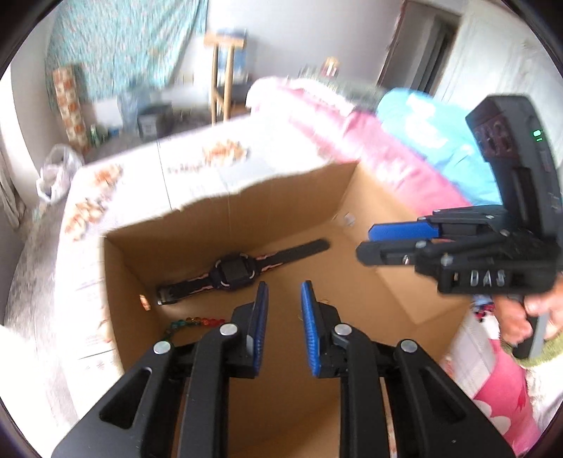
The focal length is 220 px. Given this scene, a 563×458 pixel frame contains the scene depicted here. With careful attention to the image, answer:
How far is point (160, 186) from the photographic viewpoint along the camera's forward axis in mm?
332

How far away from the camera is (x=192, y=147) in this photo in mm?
420

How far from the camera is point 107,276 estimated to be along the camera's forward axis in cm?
12.0

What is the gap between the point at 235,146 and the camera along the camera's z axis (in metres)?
0.435

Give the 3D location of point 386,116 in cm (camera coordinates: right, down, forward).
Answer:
(34.3, -39.8, 57.2)

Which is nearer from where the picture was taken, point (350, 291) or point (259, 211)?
point (259, 211)

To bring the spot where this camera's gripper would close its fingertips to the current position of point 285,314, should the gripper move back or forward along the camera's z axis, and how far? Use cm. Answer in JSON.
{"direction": "forward", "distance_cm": 10.5}

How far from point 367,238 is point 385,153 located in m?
0.293

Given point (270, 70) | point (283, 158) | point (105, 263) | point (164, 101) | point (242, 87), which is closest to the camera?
point (105, 263)

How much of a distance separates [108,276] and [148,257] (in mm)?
66

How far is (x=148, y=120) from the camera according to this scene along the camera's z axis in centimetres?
108.4

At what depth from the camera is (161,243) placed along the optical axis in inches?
7.21

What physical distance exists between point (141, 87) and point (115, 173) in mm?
1426

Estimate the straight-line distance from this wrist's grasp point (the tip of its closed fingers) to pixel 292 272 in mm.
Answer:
140

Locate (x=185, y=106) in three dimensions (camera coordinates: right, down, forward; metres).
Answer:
(-0.822, -1.122, 1.473)

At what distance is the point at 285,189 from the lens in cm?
22.6

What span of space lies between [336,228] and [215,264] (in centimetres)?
18.7

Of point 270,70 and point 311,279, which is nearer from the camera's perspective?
point 311,279

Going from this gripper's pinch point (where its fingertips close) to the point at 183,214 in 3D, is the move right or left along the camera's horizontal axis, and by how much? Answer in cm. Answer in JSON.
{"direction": "left", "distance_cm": 8.6}

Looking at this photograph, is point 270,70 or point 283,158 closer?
point 283,158

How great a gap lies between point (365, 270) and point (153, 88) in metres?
1.896

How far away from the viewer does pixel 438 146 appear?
444 millimetres

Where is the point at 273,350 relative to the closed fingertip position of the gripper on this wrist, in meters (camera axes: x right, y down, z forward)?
(-0.009, 0.085, 0.078)

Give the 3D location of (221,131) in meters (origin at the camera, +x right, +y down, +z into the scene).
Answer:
(-0.149, -0.261, 0.474)

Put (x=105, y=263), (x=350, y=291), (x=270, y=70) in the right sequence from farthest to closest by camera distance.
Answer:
1. (x=270, y=70)
2. (x=350, y=291)
3. (x=105, y=263)

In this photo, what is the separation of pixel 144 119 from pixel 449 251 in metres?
1.621

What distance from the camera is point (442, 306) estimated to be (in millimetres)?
197
